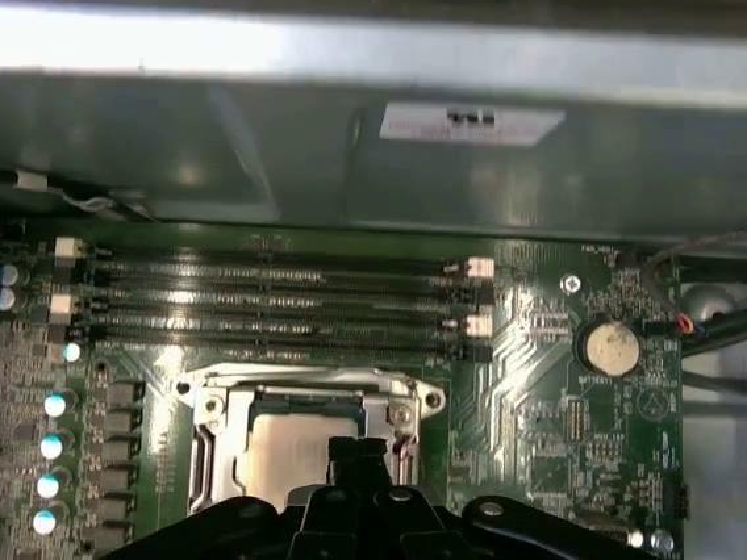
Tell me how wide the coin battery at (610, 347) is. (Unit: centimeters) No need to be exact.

2 centimeters

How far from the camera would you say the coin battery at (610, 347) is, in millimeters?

Roughly 193 millimeters from the viewpoint.

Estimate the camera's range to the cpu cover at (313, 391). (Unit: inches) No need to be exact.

It's roughly 8 inches from the lens.

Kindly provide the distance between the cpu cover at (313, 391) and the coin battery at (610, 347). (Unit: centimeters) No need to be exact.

Best guess: 11 centimeters.

